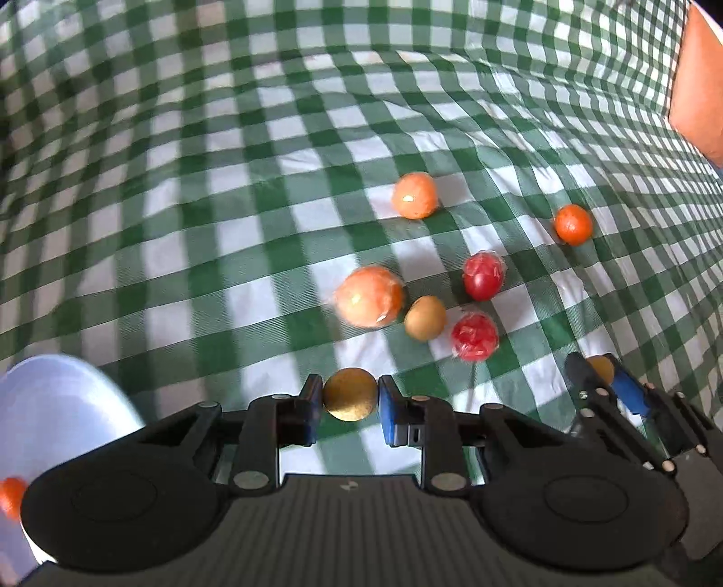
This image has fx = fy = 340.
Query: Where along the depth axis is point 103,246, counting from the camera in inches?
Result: 8.7
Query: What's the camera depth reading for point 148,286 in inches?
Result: 8.4
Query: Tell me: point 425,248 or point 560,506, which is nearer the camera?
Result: point 560,506
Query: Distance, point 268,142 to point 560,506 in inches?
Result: 12.4
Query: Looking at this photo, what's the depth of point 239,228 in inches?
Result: 9.3
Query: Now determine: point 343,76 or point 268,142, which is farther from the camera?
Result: point 343,76
